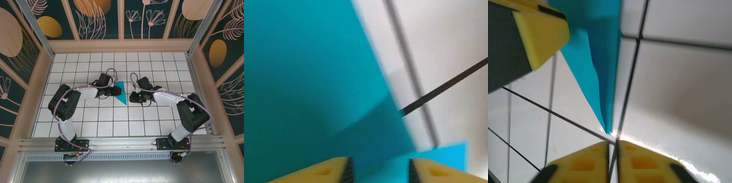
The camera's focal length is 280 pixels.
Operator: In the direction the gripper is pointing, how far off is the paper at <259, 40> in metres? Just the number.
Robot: 0.027
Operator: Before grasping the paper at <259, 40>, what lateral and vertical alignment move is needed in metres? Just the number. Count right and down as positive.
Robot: [-0.045, -0.037]
